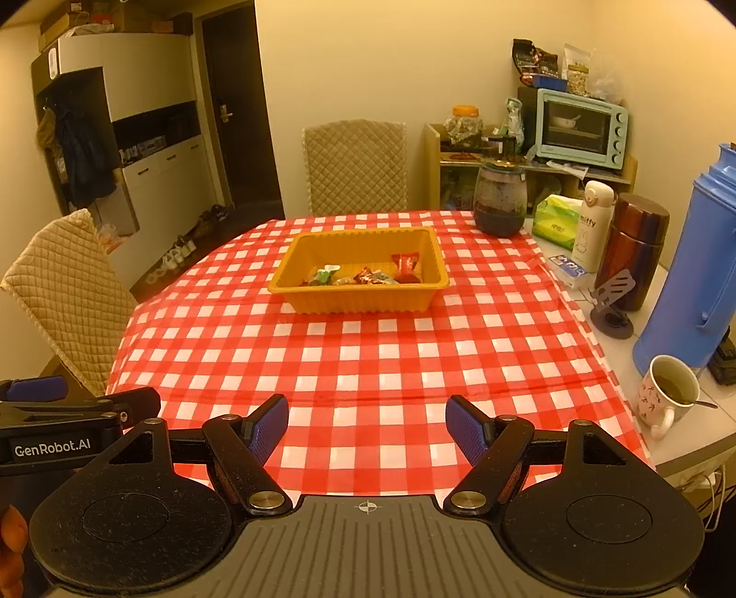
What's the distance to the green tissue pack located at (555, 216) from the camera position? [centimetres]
69.6 centimetres from the camera.

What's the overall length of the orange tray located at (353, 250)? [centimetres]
I'd guess 27.3 centimetres.

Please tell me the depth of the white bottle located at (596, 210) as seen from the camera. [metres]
About 0.532 metres from the camera.

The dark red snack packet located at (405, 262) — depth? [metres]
Somewhere near 0.600 metres.

